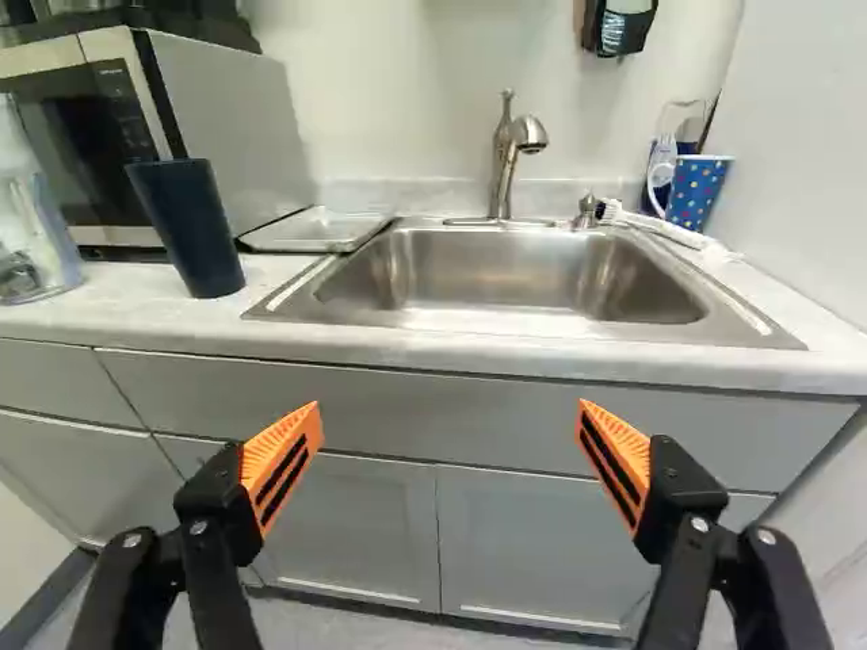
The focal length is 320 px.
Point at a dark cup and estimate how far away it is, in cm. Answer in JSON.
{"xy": [197, 237], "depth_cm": 40.2}
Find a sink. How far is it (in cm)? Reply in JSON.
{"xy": [510, 279], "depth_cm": 76.3}
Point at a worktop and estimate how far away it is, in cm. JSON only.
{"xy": [130, 320], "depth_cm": 40.3}
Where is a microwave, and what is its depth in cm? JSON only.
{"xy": [230, 117], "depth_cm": 54.8}
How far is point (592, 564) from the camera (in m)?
0.479
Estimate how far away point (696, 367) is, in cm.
31.6
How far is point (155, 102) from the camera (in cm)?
42.1
